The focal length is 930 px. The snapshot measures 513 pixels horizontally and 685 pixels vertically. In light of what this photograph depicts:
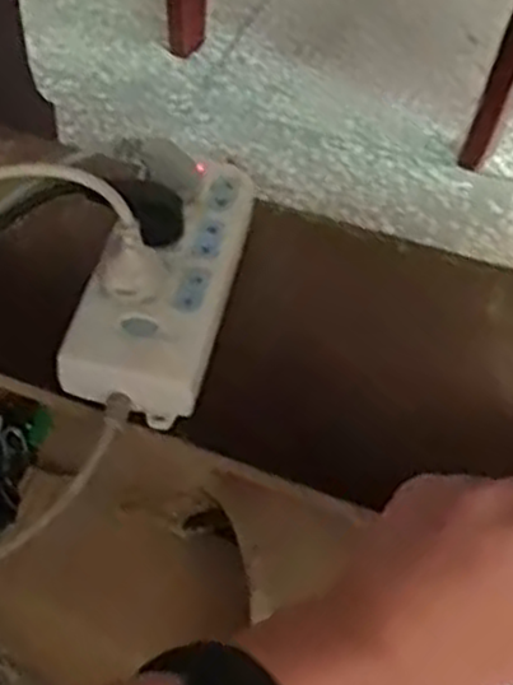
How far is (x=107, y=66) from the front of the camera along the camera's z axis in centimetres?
110.3

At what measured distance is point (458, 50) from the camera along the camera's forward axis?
1145mm

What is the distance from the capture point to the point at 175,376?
0.482 meters

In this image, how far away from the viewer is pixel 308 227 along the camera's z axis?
0.590 metres

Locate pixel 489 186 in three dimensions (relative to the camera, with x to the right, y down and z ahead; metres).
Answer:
(0.241, -0.163, 0.990)

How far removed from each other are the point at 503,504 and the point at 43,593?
0.350 meters

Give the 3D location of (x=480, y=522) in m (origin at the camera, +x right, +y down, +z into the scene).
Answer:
(0.082, 0.066, 0.357)

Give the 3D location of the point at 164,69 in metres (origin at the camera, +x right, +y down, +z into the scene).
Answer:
(-0.111, -0.330, 1.103)

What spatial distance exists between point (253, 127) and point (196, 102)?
0.255 feet

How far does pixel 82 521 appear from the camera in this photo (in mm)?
596

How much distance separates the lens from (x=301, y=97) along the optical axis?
1072mm

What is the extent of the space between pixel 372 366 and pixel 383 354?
10mm

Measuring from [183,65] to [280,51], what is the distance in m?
0.120

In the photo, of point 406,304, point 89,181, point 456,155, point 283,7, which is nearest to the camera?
point 89,181

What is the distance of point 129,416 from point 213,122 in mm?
631

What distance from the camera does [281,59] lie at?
44.01 inches

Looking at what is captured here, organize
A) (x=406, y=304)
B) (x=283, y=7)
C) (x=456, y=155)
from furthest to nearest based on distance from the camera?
1. (x=283, y=7)
2. (x=456, y=155)
3. (x=406, y=304)

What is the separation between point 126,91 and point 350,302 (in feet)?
1.925

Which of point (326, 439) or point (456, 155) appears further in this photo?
point (456, 155)

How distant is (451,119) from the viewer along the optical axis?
1056 millimetres

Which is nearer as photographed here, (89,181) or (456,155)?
(89,181)

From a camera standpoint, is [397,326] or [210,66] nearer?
[397,326]

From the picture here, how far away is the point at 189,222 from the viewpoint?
547mm
